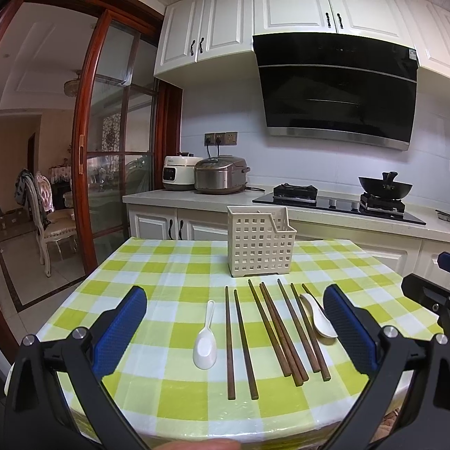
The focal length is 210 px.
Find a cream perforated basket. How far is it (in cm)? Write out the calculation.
Position in the image: (262, 236)
Edge pixels: (228, 241), (293, 241)
Apparent size = 293 − 228 = 65 px
True size ≈ 14.8 cm
Distance = focal length × true size / apparent size = 210 × 14.8 / 65 = 47.8 cm
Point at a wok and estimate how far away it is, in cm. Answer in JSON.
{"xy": [385, 188], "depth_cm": 78.3}
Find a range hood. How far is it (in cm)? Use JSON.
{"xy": [325, 85], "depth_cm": 88.2}
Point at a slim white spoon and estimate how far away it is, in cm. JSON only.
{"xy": [321, 324], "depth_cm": 29.5}
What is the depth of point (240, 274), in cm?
47.6
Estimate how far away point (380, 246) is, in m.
0.696
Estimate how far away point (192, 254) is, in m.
0.589
